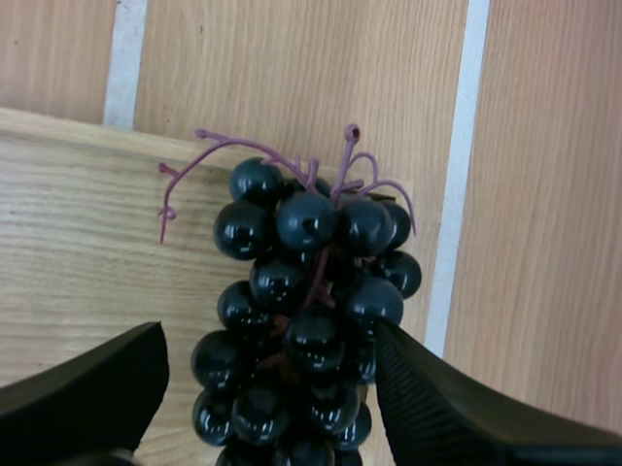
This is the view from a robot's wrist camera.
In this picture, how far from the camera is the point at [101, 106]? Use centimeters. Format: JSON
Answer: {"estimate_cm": 16.1}
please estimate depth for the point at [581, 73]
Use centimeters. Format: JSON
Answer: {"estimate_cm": 20.6}
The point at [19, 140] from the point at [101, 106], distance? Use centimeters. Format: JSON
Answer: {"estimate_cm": 3.3}
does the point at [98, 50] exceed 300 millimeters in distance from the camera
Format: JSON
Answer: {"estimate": false}
